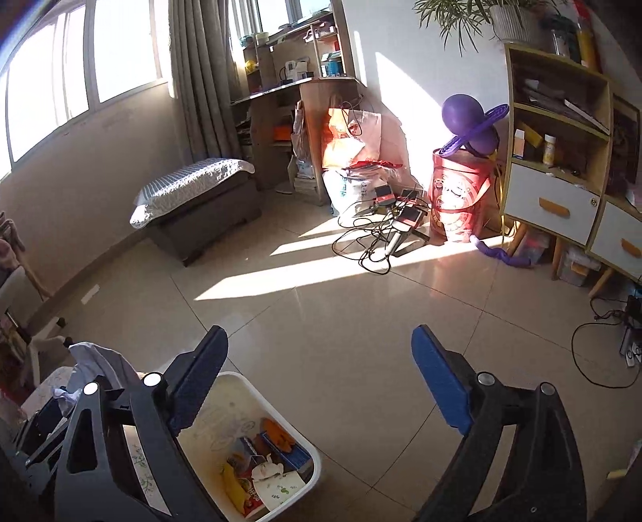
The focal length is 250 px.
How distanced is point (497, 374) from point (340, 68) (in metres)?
1.490

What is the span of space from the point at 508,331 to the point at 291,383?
24.74 inches

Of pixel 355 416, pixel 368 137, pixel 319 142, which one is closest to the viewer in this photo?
pixel 355 416

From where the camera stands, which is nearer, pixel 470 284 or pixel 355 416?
pixel 355 416

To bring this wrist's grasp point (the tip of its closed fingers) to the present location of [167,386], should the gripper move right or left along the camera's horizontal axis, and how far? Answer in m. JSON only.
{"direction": "left", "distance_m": 0.053}

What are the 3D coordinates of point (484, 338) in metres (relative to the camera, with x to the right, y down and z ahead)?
(0.455, 0.211, 0.557)

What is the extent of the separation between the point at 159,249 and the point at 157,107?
1.029 meters

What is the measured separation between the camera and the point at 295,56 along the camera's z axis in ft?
4.136

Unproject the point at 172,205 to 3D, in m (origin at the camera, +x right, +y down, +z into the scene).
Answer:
(-0.657, -0.251, 0.932)

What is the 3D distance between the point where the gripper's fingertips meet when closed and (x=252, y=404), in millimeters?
340

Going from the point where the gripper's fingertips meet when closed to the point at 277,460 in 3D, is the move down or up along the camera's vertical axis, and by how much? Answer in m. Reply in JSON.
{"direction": "down", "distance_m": 0.320}

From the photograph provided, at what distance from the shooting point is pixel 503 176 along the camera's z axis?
75.0 cm

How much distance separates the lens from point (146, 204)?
860 mm

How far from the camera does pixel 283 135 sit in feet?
5.016

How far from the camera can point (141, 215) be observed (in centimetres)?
85.2

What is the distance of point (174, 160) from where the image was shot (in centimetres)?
146.2

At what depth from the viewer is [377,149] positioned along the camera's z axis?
3.690 feet

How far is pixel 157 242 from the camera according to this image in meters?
1.210

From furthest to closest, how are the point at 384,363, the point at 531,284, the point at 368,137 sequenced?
the point at 368,137 > the point at 531,284 > the point at 384,363

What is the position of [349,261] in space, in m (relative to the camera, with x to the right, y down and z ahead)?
(0.106, -0.004, 0.926)

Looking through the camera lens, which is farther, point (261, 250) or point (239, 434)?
point (261, 250)

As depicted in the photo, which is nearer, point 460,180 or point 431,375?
point 431,375

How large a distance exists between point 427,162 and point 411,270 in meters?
0.601

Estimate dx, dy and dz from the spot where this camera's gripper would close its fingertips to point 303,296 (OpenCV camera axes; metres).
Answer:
(-0.058, 0.074, 0.686)

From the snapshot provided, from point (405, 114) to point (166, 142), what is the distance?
1.562 metres

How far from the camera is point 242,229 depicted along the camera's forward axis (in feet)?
4.179

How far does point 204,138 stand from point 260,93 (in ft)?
1.772
